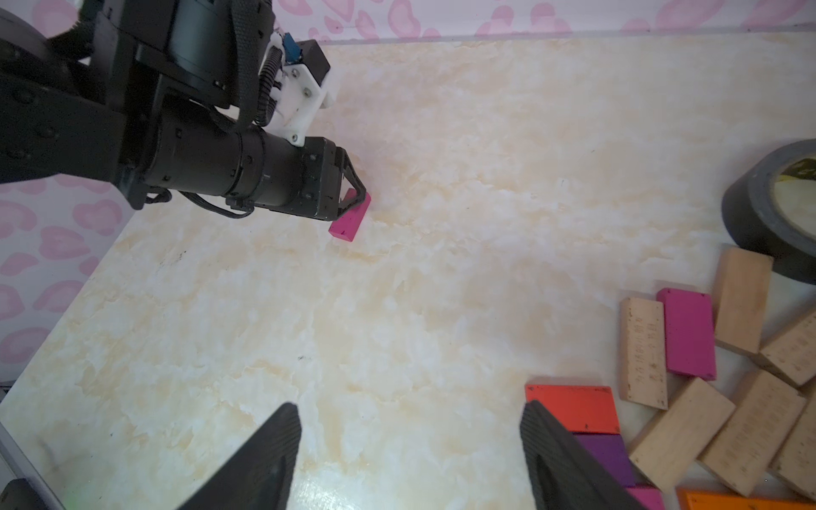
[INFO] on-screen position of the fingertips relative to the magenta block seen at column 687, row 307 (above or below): below
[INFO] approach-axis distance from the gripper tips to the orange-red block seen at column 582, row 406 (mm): 86
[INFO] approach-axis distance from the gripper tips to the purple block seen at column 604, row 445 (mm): 66
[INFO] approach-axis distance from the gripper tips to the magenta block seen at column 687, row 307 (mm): 124
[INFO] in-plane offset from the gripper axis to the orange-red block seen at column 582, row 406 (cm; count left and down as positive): -13.5, 10.7
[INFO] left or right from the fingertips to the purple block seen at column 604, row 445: right
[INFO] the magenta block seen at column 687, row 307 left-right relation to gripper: right
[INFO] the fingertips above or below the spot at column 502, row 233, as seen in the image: below
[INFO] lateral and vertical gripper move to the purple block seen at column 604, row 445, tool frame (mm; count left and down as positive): -144, 119
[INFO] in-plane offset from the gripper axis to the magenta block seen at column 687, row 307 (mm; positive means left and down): -222, 47
